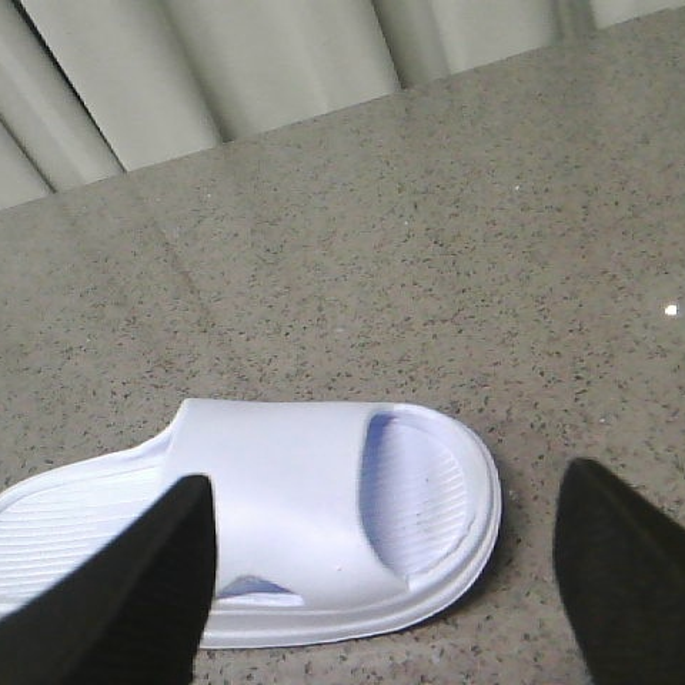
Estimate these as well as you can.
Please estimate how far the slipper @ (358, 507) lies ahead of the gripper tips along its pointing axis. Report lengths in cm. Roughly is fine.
11
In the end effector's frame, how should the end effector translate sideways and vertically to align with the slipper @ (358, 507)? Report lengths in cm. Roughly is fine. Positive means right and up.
(-1, -8)
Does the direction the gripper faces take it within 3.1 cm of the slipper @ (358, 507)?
No.
